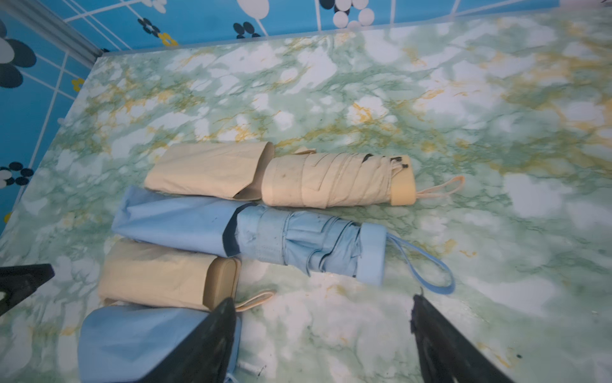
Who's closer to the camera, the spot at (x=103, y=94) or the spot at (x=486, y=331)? spot at (x=486, y=331)
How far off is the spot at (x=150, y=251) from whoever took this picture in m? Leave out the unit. 0.234
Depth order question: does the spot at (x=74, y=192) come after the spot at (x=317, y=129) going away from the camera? Yes.
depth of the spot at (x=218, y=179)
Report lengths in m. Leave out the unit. 0.250
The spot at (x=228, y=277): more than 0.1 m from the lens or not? Yes.
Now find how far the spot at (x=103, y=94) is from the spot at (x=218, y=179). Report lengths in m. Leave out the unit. 0.395
